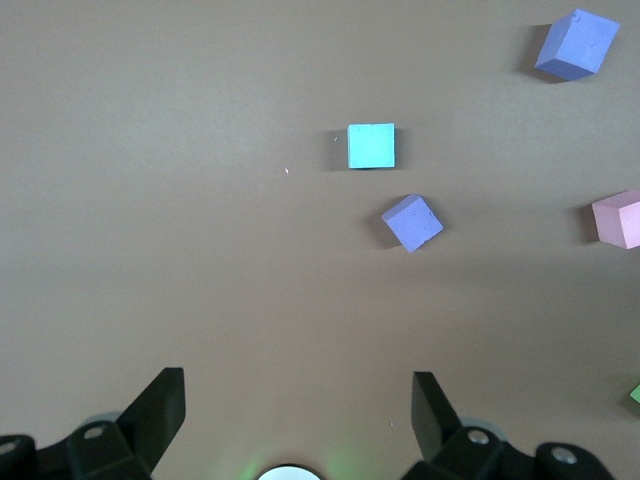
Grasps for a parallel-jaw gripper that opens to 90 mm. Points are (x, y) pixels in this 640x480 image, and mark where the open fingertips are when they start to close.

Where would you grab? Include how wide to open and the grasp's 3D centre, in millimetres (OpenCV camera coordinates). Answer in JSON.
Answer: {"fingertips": [[388, 237], [432, 204]], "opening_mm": 82, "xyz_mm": [132, -34, 583]}

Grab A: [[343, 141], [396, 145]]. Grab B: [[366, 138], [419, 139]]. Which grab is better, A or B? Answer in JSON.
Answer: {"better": "A", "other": "finger_hits_object"}

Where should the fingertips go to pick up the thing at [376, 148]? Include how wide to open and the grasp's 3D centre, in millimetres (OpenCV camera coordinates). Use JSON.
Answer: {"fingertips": [[342, 148], [397, 145]], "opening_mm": 81, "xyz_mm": [68, -142, 563]}

